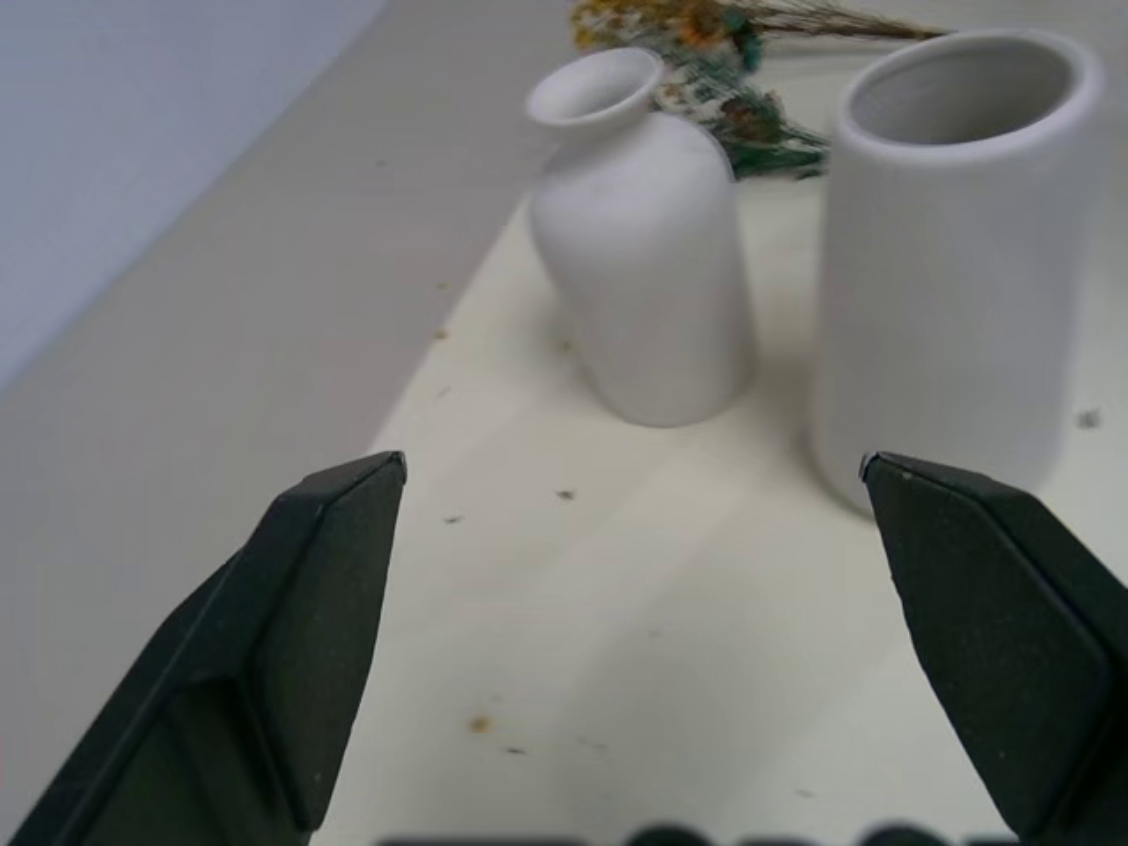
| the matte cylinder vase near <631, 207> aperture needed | 65 mm |
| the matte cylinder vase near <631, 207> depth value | 210 mm |
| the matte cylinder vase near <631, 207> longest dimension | 132 mm |
